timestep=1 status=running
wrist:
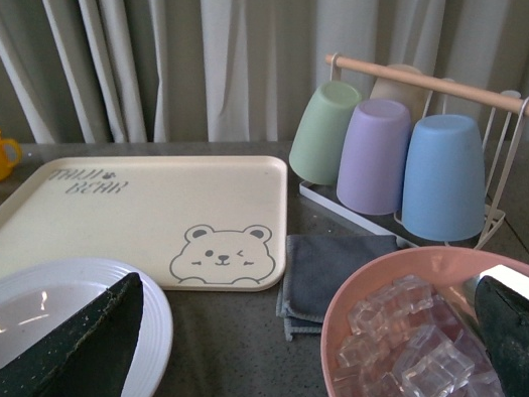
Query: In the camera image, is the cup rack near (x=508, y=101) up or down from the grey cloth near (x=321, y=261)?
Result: Up
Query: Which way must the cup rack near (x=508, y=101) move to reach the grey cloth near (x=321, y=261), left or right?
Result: Left
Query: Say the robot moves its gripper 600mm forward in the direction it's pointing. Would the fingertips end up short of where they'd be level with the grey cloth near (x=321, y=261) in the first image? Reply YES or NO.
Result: NO
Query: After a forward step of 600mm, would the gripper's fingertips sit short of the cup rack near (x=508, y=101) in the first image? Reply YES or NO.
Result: NO
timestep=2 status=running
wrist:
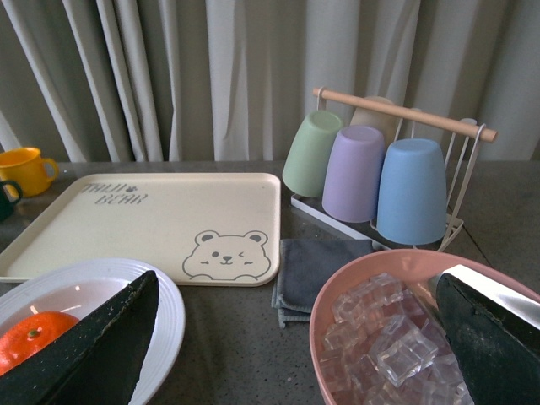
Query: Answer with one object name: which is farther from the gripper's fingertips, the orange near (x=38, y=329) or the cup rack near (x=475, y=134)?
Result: The cup rack
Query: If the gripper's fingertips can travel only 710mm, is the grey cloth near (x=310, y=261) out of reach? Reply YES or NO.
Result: NO
